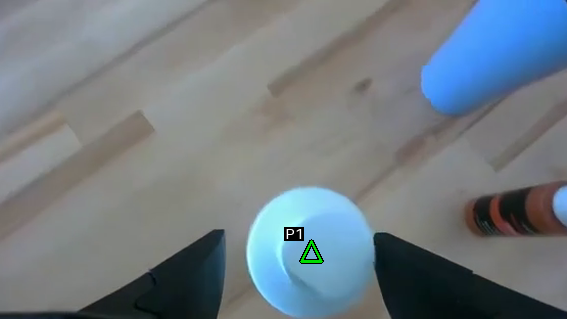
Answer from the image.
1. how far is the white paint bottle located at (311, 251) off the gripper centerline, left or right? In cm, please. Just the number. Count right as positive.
0.2
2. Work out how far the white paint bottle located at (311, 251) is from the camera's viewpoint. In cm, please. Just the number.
9.7
